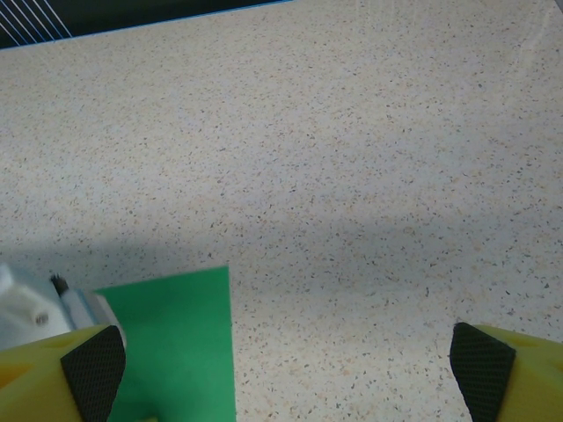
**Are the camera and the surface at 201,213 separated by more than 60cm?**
no

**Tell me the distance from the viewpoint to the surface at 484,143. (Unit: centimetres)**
33.0cm

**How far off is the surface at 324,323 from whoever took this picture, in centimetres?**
27.4cm

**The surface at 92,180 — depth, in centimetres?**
40.3cm

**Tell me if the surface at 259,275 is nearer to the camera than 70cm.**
yes

